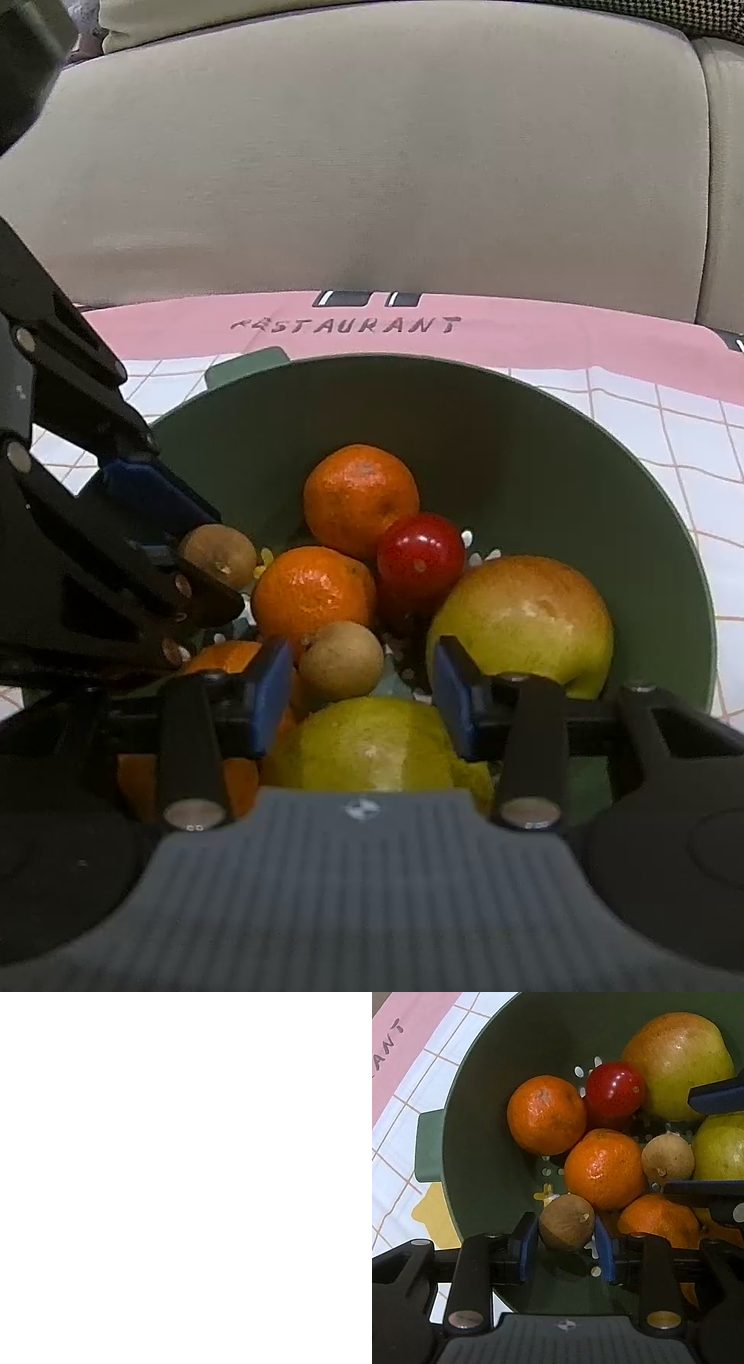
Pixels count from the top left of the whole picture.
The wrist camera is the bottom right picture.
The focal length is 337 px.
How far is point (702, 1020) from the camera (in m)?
0.16
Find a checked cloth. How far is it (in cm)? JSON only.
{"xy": [393, 1129], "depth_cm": 25.0}
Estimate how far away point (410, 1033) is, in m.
0.28
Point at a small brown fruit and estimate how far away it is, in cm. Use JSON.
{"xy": [567, 1221], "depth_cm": 14.7}
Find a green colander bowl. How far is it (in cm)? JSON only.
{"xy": [519, 1021], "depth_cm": 16.4}
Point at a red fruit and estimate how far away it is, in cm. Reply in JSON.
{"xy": [615, 1089], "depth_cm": 16.2}
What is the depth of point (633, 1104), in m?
0.17
